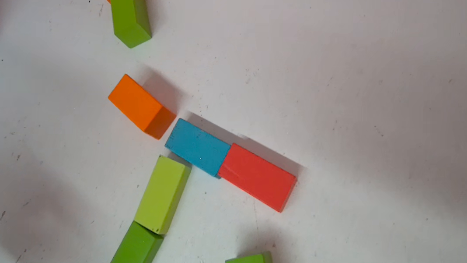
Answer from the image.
<question>Tell me the distance between the camera and the blue block seen at (196, 145).
[A] 26.7 cm [B] 14.0 cm</question>
<answer>[A] 26.7 cm</answer>
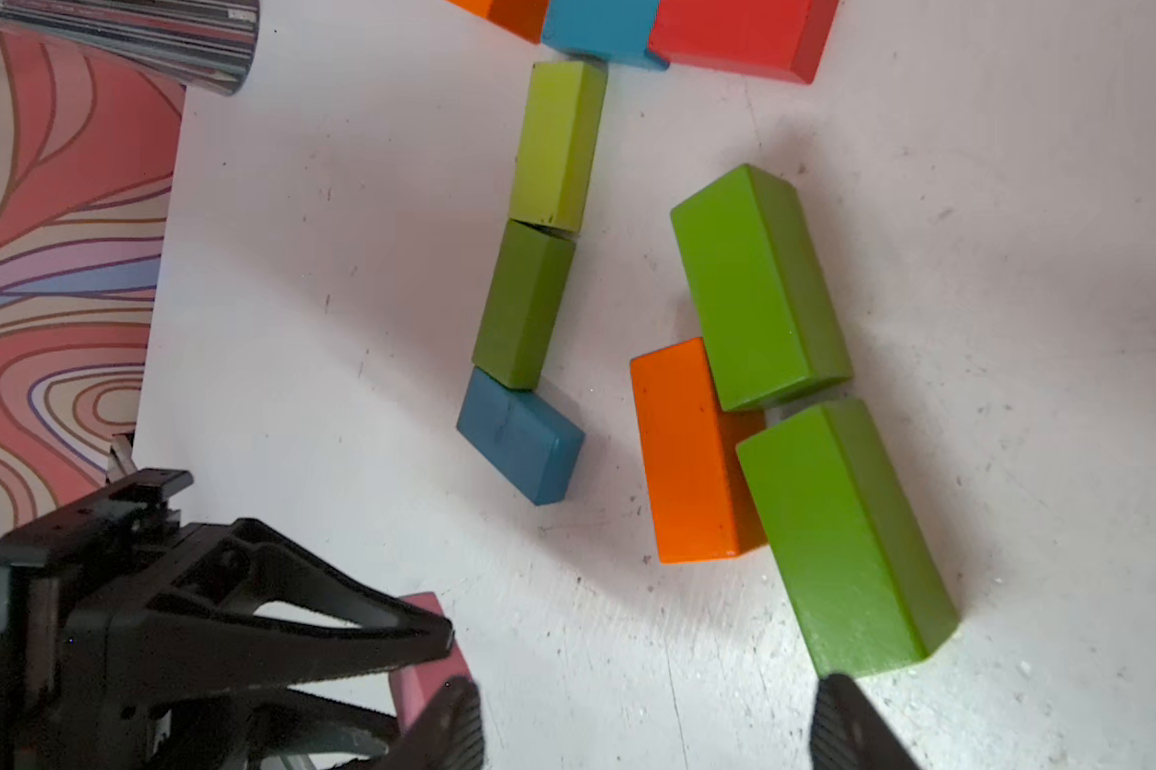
<question>Tell me the distance between the camera and the red block seen at (741, 11).
[A] 11.2 cm [B] 21.1 cm</question>
<answer>[B] 21.1 cm</answer>
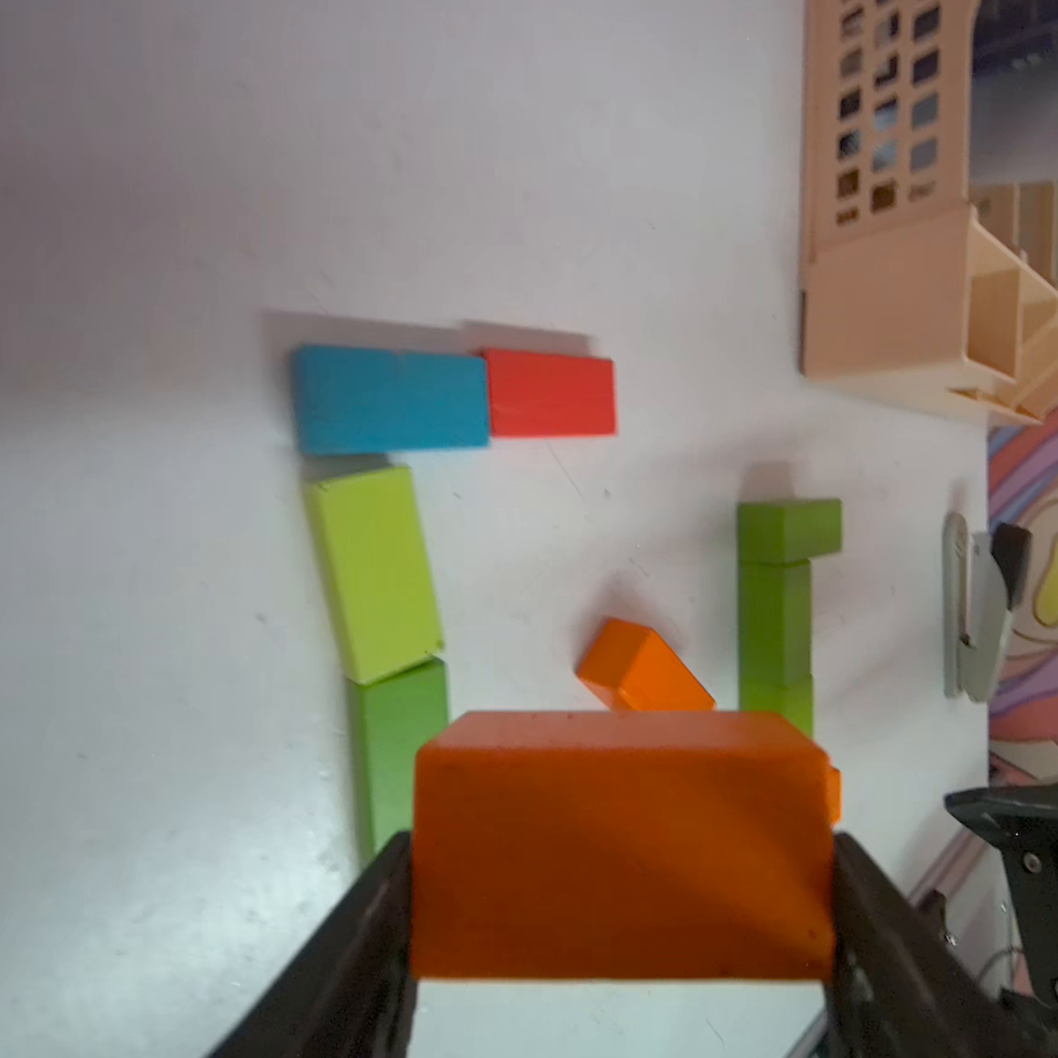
<question>Tell me the distance between the camera and the orange block seen at (620, 840).
[A] 15.5 cm [B] 5.6 cm [C] 9.3 cm</question>
<answer>[C] 9.3 cm</answer>
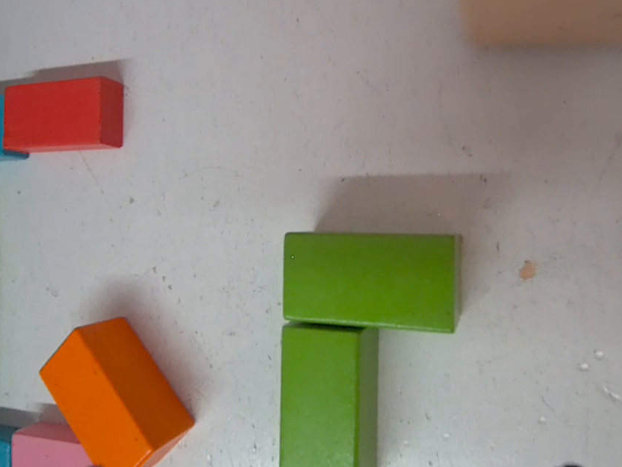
<question>Tell me the distance between the camera and the orange block seen at (123, 410).
[A] 20.1 cm [B] 43.3 cm [C] 9.4 cm [D] 93.0 cm</question>
<answer>[A] 20.1 cm</answer>
